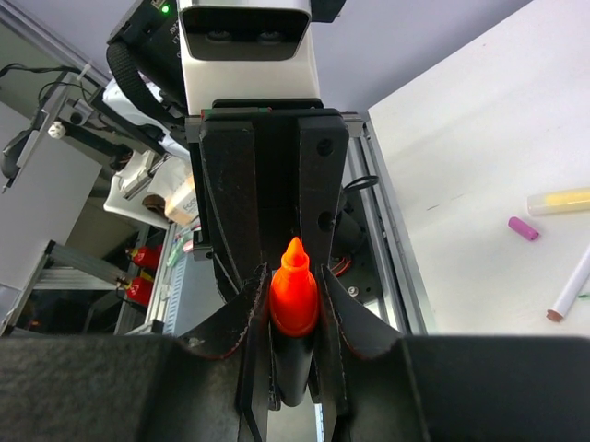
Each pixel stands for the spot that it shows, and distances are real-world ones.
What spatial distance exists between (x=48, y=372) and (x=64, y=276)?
245.7cm

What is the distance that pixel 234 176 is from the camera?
14.5cm

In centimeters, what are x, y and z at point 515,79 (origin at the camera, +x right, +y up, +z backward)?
(30.0, 20.1, -49.4)

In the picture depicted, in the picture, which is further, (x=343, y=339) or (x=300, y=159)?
(x=300, y=159)

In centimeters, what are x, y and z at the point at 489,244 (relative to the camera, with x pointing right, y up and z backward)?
(21.5, -2.2, -40.6)

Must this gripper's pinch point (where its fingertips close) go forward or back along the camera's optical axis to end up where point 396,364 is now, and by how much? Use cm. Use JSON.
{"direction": "back", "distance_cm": 11.5}

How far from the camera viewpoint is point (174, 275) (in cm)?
82.4

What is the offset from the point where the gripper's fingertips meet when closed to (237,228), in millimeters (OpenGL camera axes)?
(-24, 18, -3)

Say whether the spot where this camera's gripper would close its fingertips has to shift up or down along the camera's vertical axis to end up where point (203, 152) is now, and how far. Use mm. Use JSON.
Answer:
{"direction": "up", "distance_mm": 47}

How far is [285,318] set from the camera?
0.111 m

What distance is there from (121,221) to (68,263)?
1.956ft

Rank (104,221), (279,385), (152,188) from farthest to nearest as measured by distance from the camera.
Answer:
(104,221) → (152,188) → (279,385)

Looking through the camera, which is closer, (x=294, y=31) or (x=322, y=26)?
(x=294, y=31)

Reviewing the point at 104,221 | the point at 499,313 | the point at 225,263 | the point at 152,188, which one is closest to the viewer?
the point at 225,263

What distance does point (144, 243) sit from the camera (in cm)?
242.3

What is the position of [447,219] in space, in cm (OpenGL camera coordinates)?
(18.9, 0.7, -45.6)

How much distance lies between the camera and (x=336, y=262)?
0.517 m

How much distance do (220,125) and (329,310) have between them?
0.084 metres

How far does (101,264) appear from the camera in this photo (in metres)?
2.150

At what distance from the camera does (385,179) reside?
0.564 m

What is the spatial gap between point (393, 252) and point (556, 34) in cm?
37.2

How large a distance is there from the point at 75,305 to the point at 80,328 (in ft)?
0.538

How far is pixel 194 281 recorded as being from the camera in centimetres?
76.3

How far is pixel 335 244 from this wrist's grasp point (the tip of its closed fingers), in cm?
34.2

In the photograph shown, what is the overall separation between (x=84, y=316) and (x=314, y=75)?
284.8 cm

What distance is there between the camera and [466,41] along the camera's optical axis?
62.9cm

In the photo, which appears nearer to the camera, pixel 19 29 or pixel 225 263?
pixel 225 263
